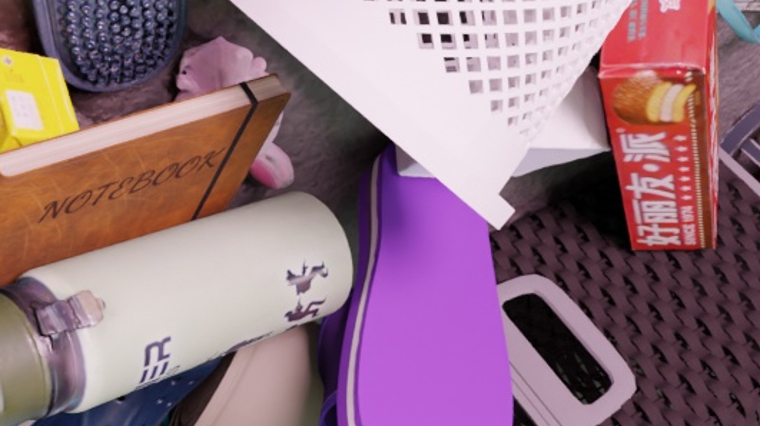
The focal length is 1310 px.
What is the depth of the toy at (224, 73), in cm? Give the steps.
Endpoints: (181, 57), (294, 176)
True size ≈ 9.3 cm
Size in the image = √((294 - 181)² + (176 - 57)²) = 164 px
Distance = focal length · true size / size in the image = 1310 · 9.3 / 164 = 74.3 cm
